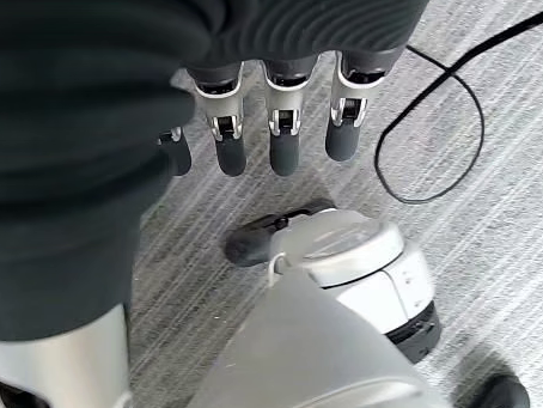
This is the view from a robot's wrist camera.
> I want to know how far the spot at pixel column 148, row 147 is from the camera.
0.063 m.
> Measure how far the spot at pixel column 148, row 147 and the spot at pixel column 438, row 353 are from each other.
0.665 m.
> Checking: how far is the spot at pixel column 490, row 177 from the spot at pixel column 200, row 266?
0.474 m.
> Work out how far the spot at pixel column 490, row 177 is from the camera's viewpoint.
0.590 m.
